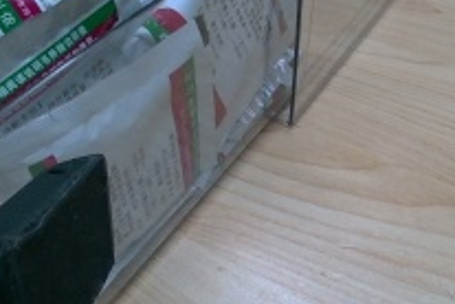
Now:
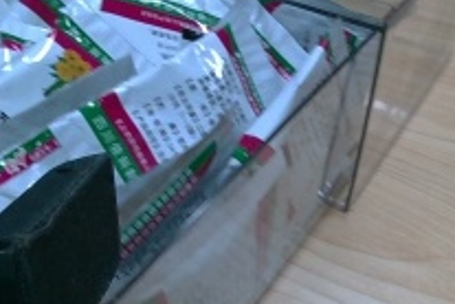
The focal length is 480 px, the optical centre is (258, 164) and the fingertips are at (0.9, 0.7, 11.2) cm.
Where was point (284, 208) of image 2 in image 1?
[210, 99]
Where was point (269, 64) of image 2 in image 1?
out of view
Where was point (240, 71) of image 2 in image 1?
out of view
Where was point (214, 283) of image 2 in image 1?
[125, 165]
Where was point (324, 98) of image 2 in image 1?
out of view
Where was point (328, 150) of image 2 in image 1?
[262, 49]
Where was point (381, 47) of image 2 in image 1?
out of view
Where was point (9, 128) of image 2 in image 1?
out of view
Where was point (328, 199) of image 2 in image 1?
[270, 113]
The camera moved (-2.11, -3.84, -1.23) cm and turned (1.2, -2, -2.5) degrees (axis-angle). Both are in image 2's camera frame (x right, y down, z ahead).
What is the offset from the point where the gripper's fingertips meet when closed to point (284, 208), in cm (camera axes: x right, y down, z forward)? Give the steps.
Same point in image 1: (210, 99)
Lens distortion: small
With the camera's turn undone = (210, 99) rotated by (-1.2, 2, 2.5) degrees = (230, 108)
Shift in y = 108 − 208 = -100 px
Pixels from centre = 108 − 164 = -56 px
Depth = (focal length × move down − pixels from centre × move ahead) ÷ shift = (480 × (-3.84) − (-56) × (-1.23)) ÷ (-100) = (-1843.2 − 68.88) ÷ (-100) = -1912.08 ÷ (-100) = 19.1 cm
Right of the camera = (x − centre x) × depth ÷ focal length = (284 − 258) × 19.1 ÷ 480 = 1.0 cm
Down from the camera = (y − centre y) × depth ÷ focal length = (208 − 164) × 19.1 ÷ 480 = 1.8 cm
From the fingertips = (right, down, depth) − fingertips = (1.0, 1.8, 19.1) − (0.9, 0.7, 11.2) = (0.1, 1.1, 7.9) cm
Between the fingers? no
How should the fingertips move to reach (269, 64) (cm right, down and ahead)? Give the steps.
Same point in image 1: out of view, so can't triangulate
Depth ≈ 18.9 cm
Right of the camera = (x − centre x) × depth ÷ focal length = (269 − 258) × 18.9 ÷ 480 = 0.4 cm
Down from the camera = (y − centre y) × depth ÷ focal length = (64 − 164) × 18.9 ÷ 480 = -3.9 cm
From the fingertips = (right, down, depth) − fingertips = (0.4, -3.9, 18.9) − (0.9, 0.7, 11.2) = (-0.5, -4.6, 7.7) cm
Between the fingers? no
